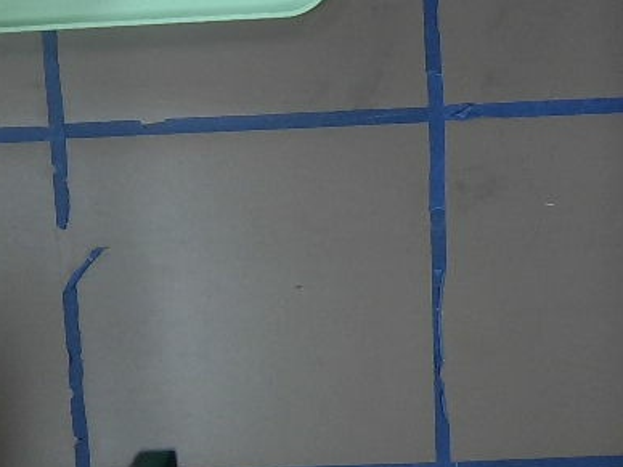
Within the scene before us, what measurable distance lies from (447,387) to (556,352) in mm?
77

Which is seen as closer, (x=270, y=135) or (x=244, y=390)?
(x=270, y=135)

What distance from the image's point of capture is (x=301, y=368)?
51.2 cm

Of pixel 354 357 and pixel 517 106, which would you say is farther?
pixel 354 357

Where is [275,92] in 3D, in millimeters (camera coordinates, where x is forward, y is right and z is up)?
(480, -23, 91)

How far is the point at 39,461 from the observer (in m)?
0.534

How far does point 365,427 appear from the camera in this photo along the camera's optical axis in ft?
1.697

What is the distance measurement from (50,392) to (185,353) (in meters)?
0.097

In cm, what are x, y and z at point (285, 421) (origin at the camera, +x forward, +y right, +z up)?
(52.0, -1.8, -12.8)

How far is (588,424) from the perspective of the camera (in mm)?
509

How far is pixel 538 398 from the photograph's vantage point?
19.97 inches

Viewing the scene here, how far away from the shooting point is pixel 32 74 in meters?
0.486

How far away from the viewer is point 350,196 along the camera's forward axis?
1.606 feet

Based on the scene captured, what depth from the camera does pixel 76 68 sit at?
19.06 inches

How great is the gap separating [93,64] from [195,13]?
0.074 metres

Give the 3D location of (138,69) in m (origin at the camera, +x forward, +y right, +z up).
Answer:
(0.482, -0.111, 0.106)

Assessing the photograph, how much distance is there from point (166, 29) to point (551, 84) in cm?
25.0

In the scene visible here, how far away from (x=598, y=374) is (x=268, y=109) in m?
0.284

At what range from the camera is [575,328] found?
1.632ft

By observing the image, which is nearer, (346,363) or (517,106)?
(517,106)

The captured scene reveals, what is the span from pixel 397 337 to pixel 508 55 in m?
0.200
